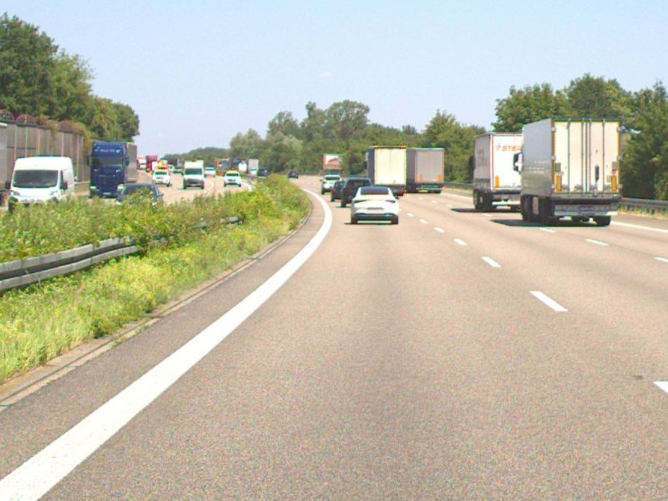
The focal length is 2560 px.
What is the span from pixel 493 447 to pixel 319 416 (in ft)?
7.82

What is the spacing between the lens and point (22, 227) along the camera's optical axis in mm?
27957

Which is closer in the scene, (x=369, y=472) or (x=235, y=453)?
(x=369, y=472)

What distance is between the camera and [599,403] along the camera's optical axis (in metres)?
18.0

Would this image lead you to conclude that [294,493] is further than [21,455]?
No

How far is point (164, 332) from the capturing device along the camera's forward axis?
26.3 meters

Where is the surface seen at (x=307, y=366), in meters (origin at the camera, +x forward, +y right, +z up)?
(21.43, -0.22, -0.97)

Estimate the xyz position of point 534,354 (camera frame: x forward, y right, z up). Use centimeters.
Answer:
(2341, 183, -95)

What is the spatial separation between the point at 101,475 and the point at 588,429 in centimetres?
384

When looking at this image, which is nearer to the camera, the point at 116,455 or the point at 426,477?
the point at 426,477

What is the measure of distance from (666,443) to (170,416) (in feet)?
11.6

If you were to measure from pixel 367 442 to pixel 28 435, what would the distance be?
2066 mm

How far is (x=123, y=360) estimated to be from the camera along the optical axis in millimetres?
22251

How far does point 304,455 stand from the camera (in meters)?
14.5

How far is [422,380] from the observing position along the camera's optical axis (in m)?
20.1

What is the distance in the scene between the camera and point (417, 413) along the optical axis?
17.2 metres

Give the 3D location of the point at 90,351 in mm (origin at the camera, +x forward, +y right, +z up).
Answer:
(23773, -2242, -926)

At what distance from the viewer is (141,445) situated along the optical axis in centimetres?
1516

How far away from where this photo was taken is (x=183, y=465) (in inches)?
557

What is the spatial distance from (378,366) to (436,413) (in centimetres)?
429

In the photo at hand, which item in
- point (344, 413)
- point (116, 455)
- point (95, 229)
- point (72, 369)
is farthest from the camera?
point (95, 229)

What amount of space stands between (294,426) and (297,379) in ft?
12.3

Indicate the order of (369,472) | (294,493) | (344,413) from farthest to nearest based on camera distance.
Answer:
(344,413) → (369,472) → (294,493)
